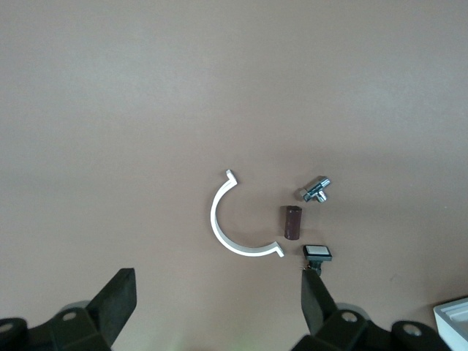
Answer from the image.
Q: Report the horizontal and vertical correction that brings the gripper in line with the metal fitting located at x=316, y=189. Use inches.
A: 6.2 in right and 0.4 in up to line up with the metal fitting located at x=316, y=189.
Q: how much do we shift the wrist sideways to center the fingers on the brown cylinder located at x=293, y=221
Use inches.
A: Just about 4.7 in right.
Q: Project the fingertip-to-brown cylinder located at x=293, y=221 vector onto the approach axis: how long is it in inches?
A: Around 14.6 in to go.
Q: Does the small black switch located at x=317, y=254 sit on the left-hand side of the gripper in this picture? Return a boolean.
A: False
